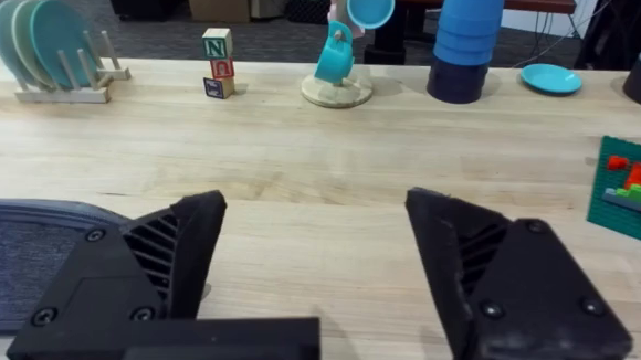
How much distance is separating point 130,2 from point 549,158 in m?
3.37

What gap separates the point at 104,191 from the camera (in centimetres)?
41.6

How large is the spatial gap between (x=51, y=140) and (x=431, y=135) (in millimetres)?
460

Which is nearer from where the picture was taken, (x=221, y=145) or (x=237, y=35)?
(x=221, y=145)

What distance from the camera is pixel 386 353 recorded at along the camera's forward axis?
11.46 inches

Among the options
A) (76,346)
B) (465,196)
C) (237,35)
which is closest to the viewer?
(76,346)

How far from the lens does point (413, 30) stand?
8.728 feet

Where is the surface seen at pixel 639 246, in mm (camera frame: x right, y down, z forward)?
(281, 59, 362)

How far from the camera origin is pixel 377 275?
1.115 feet

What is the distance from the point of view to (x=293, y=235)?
0.37 meters

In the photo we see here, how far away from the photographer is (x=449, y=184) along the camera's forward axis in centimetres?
42.3

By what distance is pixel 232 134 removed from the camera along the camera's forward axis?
19.41 inches

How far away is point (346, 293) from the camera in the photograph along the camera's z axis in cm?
32.7

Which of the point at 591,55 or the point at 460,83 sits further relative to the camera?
the point at 591,55

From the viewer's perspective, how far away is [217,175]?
43.6 centimetres

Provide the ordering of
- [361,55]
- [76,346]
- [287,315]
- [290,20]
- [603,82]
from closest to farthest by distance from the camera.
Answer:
[76,346]
[287,315]
[603,82]
[361,55]
[290,20]

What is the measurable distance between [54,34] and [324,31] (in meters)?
2.65

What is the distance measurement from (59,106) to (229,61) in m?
0.24

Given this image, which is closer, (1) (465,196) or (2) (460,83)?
(1) (465,196)

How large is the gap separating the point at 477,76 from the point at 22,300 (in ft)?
1.73

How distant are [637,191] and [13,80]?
80.4 cm

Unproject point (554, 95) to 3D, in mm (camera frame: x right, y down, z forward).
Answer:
(322, -117, 560)

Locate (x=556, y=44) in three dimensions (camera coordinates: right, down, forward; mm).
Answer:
(1600, -922, 2748)
